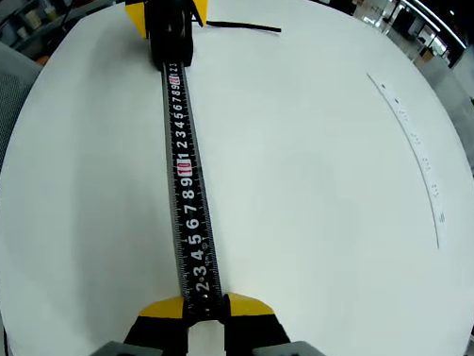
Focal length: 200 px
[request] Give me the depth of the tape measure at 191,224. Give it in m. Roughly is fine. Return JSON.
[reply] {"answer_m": 0.13}
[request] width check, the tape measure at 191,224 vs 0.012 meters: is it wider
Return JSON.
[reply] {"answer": true}
